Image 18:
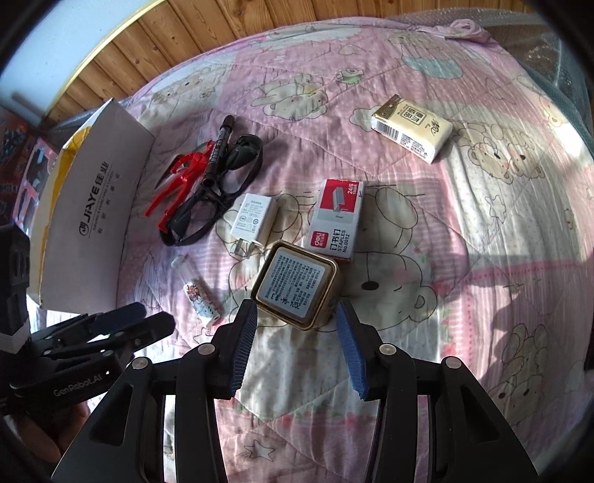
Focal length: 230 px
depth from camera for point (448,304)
6.0in

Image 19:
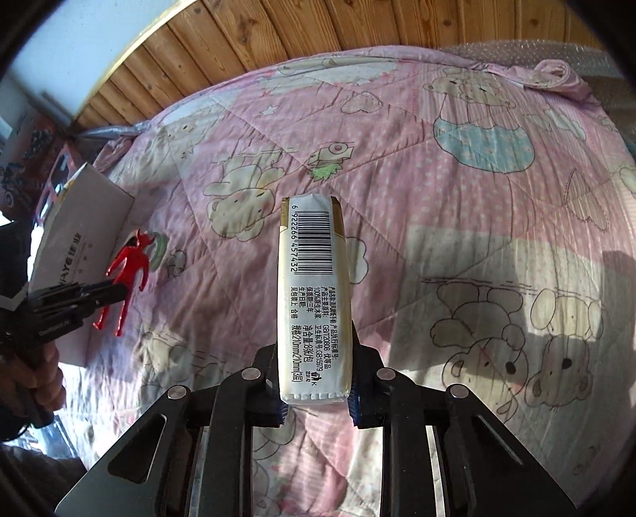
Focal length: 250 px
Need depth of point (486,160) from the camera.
6.4in

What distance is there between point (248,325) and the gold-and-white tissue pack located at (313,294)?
4.5in

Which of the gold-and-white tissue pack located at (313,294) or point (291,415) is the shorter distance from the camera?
the gold-and-white tissue pack located at (313,294)

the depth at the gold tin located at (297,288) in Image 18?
5.6in

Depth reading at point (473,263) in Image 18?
6.1in

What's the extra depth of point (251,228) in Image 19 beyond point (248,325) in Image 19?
1.3in

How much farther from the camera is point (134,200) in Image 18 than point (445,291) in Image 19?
5.7in

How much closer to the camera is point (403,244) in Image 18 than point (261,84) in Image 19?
6.0in

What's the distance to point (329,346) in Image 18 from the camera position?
6.7in

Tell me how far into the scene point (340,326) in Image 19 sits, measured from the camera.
3.0in

